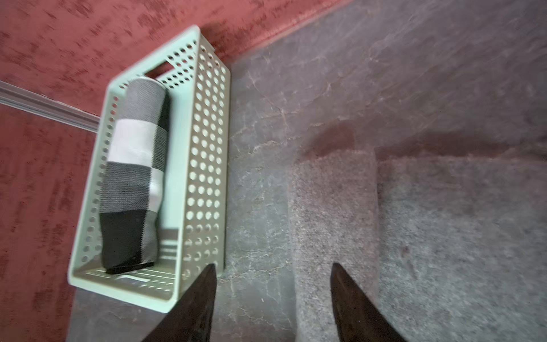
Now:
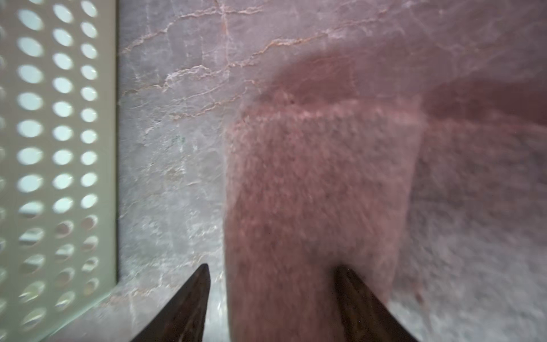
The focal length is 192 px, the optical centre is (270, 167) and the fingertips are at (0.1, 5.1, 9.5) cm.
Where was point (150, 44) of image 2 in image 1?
[245, 132]
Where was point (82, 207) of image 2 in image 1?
[213, 219]
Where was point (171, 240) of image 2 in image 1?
[256, 240]
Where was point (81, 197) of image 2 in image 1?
[214, 213]
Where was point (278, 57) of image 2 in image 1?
[313, 132]
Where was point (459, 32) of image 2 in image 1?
[412, 109]
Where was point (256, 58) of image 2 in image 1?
[301, 134]
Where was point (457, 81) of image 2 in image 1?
[416, 134]
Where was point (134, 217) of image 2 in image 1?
[235, 227]
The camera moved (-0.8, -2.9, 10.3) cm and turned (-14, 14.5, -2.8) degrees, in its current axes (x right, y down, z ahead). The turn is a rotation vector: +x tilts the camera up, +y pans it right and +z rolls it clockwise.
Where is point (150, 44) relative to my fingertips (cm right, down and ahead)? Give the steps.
Same point in image 1: (245, 132)
Lens distortion: small
With the camera's turn undone = (245, 132) rotated by (14, -14.5, 2.8) degrees = (191, 73)
Parallax in x = 191 - 150 = 41 px
Pixels from centre = 191 - 270 = -79 px
Depth = (focal length · move right - pixels from centre · move ahead) / parallax = (192 · (-0.8) - (-79) · 10.3) / 41 = (-153.6 - (-813.7)) / 41 = 660.1 / 41 = 16.1 cm
Right of the camera ≈ -10.1 cm
Down from the camera ≈ -9.6 cm
Offset = (right, down, depth) - fingertips = (-10.1, -9.6, 16.1) - (0.1, 5.1, 9.5) = (-10.2, -14.7, 6.6) cm
Between the fingers? no
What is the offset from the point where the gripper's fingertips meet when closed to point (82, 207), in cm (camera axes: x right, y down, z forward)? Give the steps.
Same point in image 1: (213, 219)
Lens distortion: small
With the camera's turn undone = (213, 219) rotated by (14, -14.5, 2.8) degrees = (156, 169)
Parallax in x = 156 - 82 = 74 px
Pixels from centre = 156 - 270 = -114 px
Depth = (focal length · move right - pixels from centre · move ahead) / parallax = (192 · (-0.8) - (-114) · 10.3) / 74 = (-153.6 - (-1174.2)) / 74 = 1020.6 / 74 = 13.8 cm
Right of the camera ≈ -13.5 cm
Down from the camera ≈ 2.7 cm
Offset = (right, down, depth) - fingertips = (-13.5, 2.7, 13.8) - (0.1, 5.1, 9.5) = (-13.6, -2.4, 4.3) cm
Between the fingers? no
